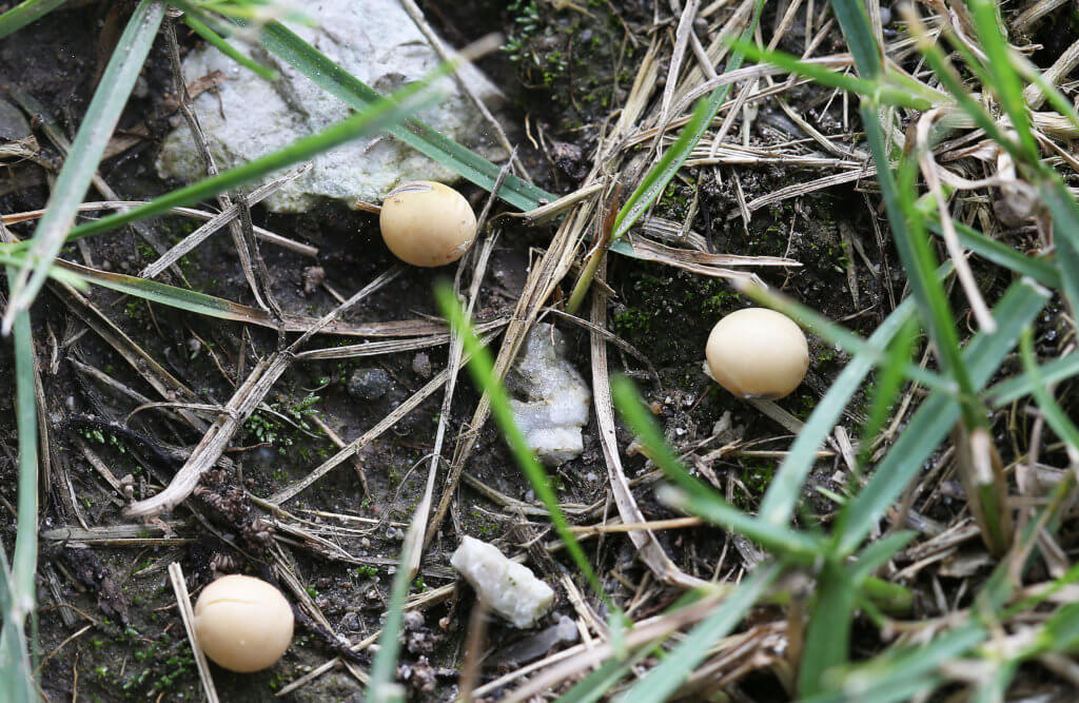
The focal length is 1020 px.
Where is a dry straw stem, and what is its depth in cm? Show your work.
Location: (453, 372)
Edge pixels: (408, 573), (514, 149)
Span in pixels = sqrt((514 - 408)**2 + (573 - 149)**2) = 437 px
True span ~ 3.4 cm
Depth = focal length * true span / span in pixels = 1020 * 3.4 / 437 = 7.9 cm
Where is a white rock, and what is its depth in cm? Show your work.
Location: (548, 397)
Edge pixels: (536, 325), (558, 464)
Span in pixels = sqrt((558 - 536)**2 + (464 - 325)**2) = 141 px
True span ~ 1.1 cm
Depth = focal length * true span / span in pixels = 1020 * 1.1 / 141 = 8.0 cm
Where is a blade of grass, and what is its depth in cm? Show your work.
Location: (266, 163)
Edge pixels: (13, 248), (431, 98)
Span in pixels = sqrt((431 - 13)**2 + (248 - 98)**2) = 444 px
True span ~ 2.5 cm
Depth = focal length * true span / span in pixels = 1020 * 2.5 / 444 = 5.7 cm
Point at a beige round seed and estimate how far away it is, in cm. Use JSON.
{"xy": [758, 353], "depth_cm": 7.4}
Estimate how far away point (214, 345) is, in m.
0.083
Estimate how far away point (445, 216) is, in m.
0.080
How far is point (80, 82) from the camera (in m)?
0.086
